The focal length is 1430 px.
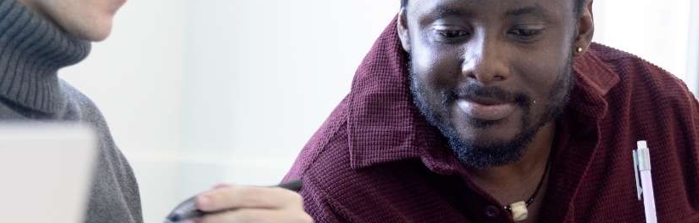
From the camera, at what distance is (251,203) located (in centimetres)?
109

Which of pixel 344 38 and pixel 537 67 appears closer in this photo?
pixel 537 67

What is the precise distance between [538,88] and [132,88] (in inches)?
41.2

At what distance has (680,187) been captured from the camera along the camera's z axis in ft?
5.47

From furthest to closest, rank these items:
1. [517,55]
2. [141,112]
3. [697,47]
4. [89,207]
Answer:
[697,47] → [141,112] → [517,55] → [89,207]

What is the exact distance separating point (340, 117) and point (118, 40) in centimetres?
85

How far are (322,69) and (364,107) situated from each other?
102 centimetres

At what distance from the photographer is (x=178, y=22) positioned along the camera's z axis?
251 centimetres

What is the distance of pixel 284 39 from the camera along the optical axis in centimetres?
256

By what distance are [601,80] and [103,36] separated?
73 centimetres

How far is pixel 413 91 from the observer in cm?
154

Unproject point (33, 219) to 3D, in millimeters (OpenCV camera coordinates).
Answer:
(-127, 43, 575)

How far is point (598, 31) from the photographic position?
2.86 meters

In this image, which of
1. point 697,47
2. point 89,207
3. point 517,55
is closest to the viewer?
point 89,207

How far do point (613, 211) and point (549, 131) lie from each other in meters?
0.12

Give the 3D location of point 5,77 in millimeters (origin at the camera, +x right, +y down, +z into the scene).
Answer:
(-252, -25, 1052)

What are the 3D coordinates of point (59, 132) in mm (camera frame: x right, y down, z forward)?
(-115, 8, 571)

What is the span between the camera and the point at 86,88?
224cm

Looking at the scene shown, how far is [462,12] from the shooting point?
1450mm

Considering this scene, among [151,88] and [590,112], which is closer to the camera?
[590,112]

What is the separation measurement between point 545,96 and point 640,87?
26 cm

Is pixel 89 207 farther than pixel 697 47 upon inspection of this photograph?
No

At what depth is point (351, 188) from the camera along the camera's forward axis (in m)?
1.49
